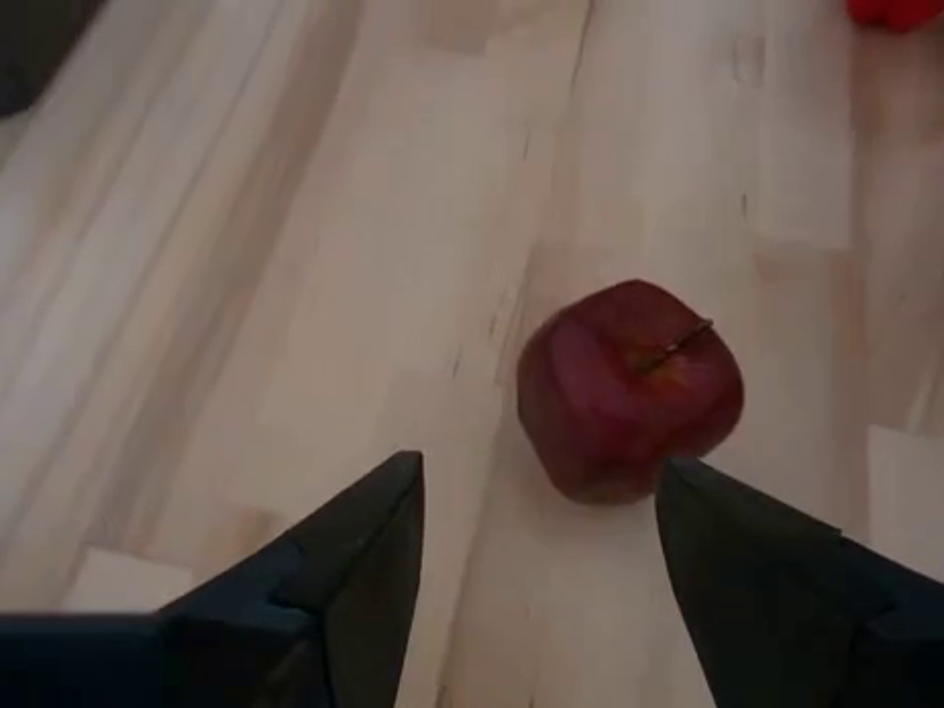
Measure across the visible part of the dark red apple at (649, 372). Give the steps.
True span ≈ 6.2 cm
Edge pixels: (537, 448), (715, 329)
Span in the image = √((715 - 537)² + (448 - 329)²) = 214 px
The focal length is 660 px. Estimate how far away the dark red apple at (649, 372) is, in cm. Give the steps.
Distance = focal length · true span / span in the image = 660 · 6.2 / 214 = 19.1 cm
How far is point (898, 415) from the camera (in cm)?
25.0
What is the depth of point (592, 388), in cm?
18.1
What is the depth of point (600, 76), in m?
0.33
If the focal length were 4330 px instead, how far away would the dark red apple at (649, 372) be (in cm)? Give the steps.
Distance = focal length · true span / span in the image = 4330 · 6.2 / 214 = 125.4 cm
